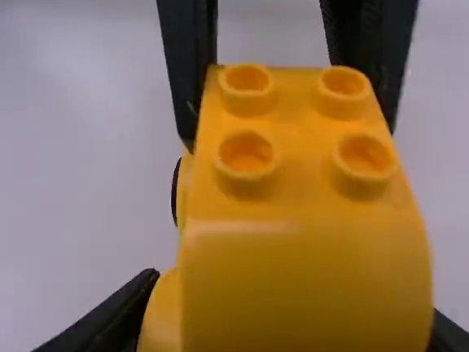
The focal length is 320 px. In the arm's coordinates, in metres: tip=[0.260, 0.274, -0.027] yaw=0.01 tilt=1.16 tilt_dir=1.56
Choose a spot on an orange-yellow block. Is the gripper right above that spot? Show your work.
Orange-yellow block: pixel (306, 266)
Spot straight below the gripper: (263, 285)
Offset right in the picture: about 0.004 m
Offset up in the picture: about -0.017 m (measured in the arm's xy plane; from this camera angle, the point appears above the landing spot)
Picture right, in the arm's axes = (cos(yaw), sin(yaw)) = (cos(0.01), sin(0.01)) = (1.000, 0.010)
Picture up, in the arm's axes = (-sin(yaw), cos(yaw)) = (-0.010, 1.000)
Move = offset right * picture right + offset up * picture up = 0.004 * (1.000, 0.010) + (-0.017) * (-0.010, 1.000) = (0.004, -0.017) m
New position = tip + move = (0.260, 0.274) + (0.004, -0.017) = (0.264, 0.257) m
Distance to move = sqrt(0.004^2 + (-0.017)^2) = 0.017 m
Lined up (within 0.02 m)? 0.017 < 0.02, so yes
